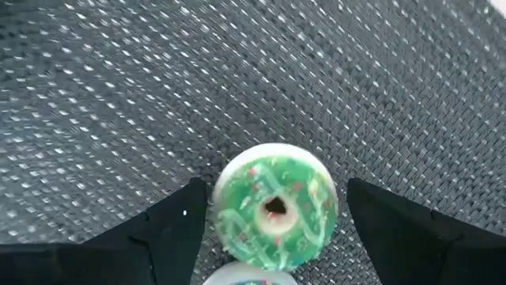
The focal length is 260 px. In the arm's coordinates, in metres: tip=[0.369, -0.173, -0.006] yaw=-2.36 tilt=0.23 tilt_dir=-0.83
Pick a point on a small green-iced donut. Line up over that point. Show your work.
Small green-iced donut: pixel (276, 209)
Going straight down, the gripper lands at: (277, 188)
Gap right in the image: about -0.002 m
Gap up in the image: about -0.004 m
Image right, in the arm's axes = (cos(yaw), sin(yaw)) = (cos(-2.36), sin(-2.36)) = (-0.710, -0.704)
Image up, in the arm's axes = (-sin(yaw), cos(yaw)) = (0.704, -0.710)
Move = gap right * image right + gap up * image up = -0.002 * (-0.710, -0.704) + (-0.004) * (0.704, -0.710) = (-0.001, 0.004) m
Target = tip + move = (0.369, -0.173) + (-0.001, 0.004) = (0.368, -0.169) m
Length of the move = sqrt((-0.001)^2 + 0.004^2) = 0.004 m
Lined up already (within 0.02 m)? 0.004 < 0.02, so yes
